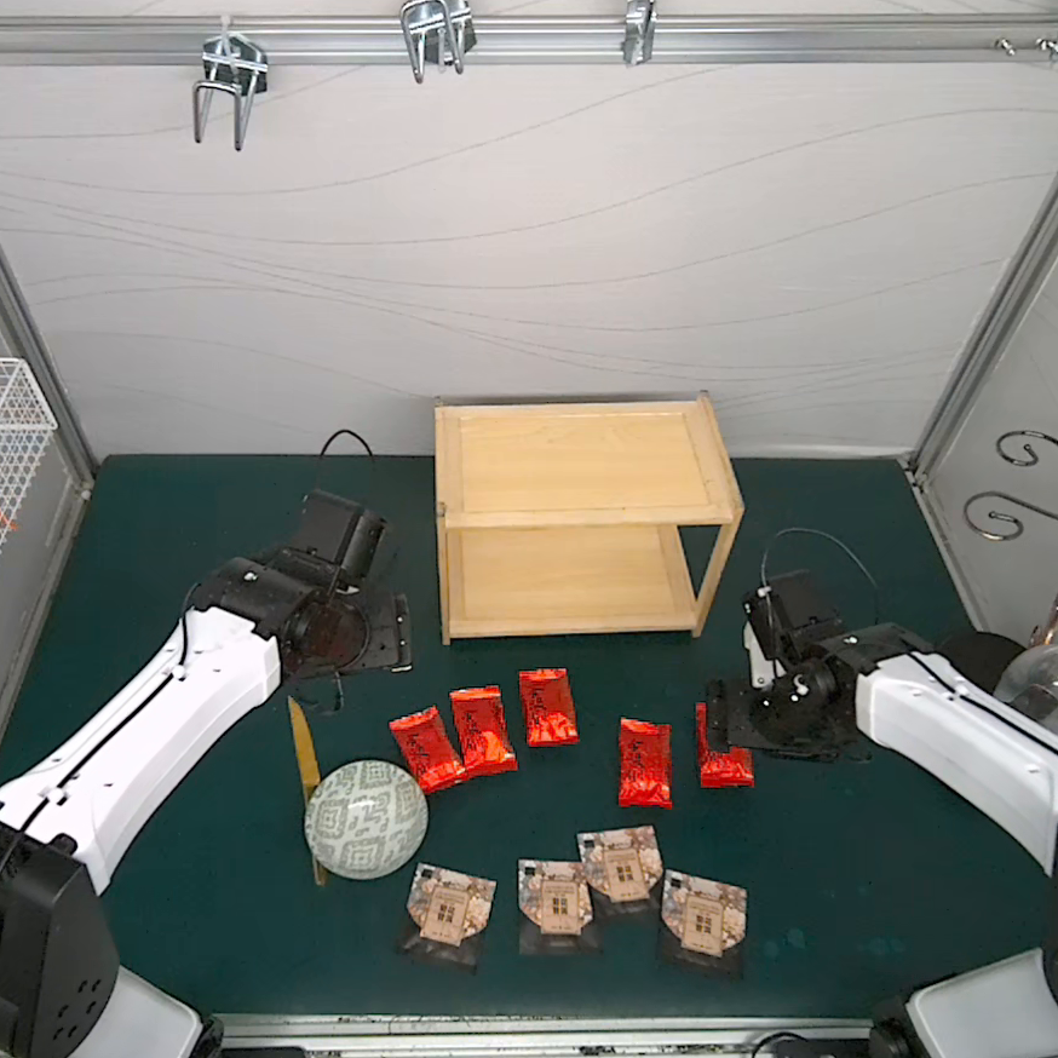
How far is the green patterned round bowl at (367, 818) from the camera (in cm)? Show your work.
Edge pixels: (367, 757), (367, 880)
Actual size ≈ 11.8 cm
Size in pixels = 880 - 757 = 123 px
Focal length ≈ 890 px
Distance = focal length × actual size / size in pixels = 890 × 11.8 / 123 = 85.4 cm
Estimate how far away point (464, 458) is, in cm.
95.6
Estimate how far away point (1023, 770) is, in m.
0.508
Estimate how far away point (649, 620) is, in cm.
104.5
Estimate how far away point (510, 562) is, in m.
1.112
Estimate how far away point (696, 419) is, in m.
0.988
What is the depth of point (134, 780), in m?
0.474
